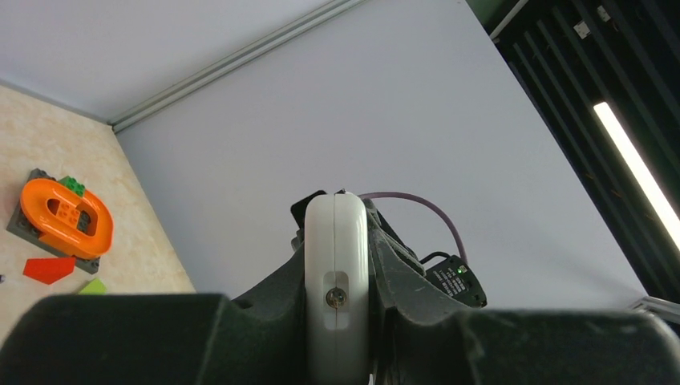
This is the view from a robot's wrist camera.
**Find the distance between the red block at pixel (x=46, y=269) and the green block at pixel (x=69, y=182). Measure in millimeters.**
~159 millimeters

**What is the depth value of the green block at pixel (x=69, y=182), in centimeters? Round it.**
~53 centimeters

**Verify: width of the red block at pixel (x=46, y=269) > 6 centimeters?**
nope

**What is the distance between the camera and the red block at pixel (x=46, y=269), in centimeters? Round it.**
~43 centimeters

